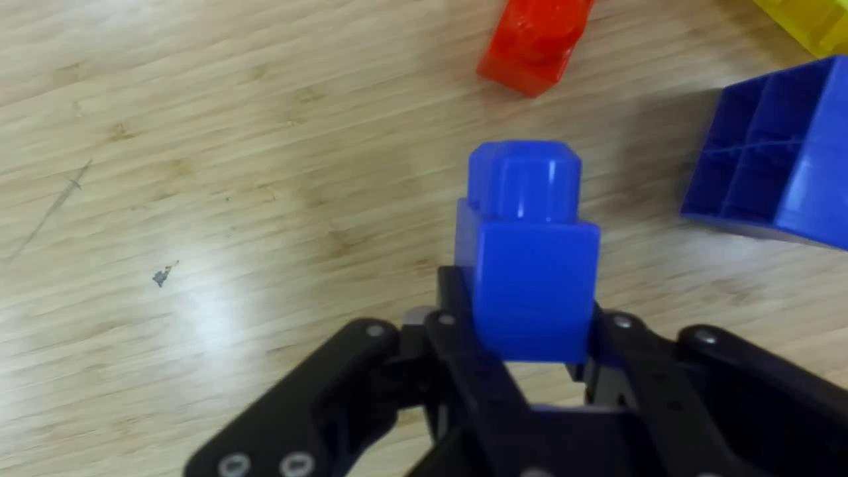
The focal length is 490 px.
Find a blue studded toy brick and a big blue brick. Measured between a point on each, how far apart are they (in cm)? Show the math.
Blue studded toy brick: pixel (535, 281), depth: about 13.1 cm
Big blue brick: pixel (782, 152), depth: about 18.4 cm
Difference in the image plane: about 11.4 cm
Depth difference = 18.4 - 13.1 = 5.3 cm
Total distance = sqrt(difference in the image plane^2 + depth difference^2) = sqrt(11.4^2 + 5.3^2) = 12.6 cm
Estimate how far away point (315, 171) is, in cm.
23.2
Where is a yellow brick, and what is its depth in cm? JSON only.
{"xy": [815, 25], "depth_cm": 21.1}
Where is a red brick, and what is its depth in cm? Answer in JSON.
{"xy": [535, 42], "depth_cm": 17.6}
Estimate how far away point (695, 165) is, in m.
0.232
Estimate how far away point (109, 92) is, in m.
0.228
